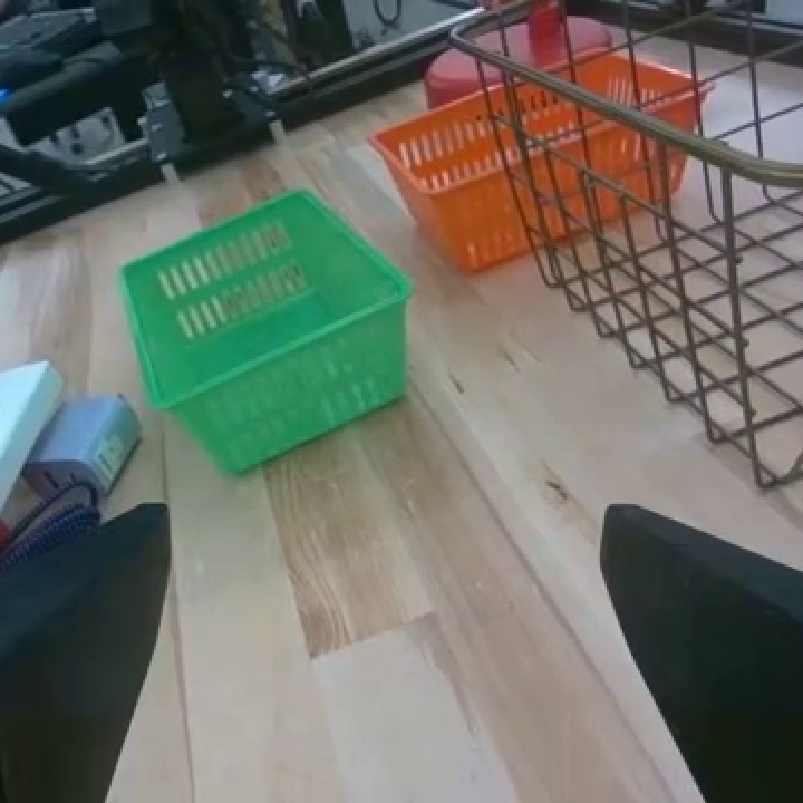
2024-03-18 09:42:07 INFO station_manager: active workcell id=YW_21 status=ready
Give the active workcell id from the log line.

YW_21

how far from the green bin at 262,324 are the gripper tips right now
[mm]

313

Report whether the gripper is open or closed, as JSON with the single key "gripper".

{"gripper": "open"}

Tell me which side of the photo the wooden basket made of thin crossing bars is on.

The basket of thin crossing bars is on the right, but it is made of metal wire, not wood.

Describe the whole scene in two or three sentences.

A light wooden surface holds a green plastic basket, an orange plastic basket and a metal wire basket. A small grey box-like object and a dark cord sit at the left, and a red object is behind the orange basket. Dark equipment is in the background, and two black gripper fingers show at the lower edges.

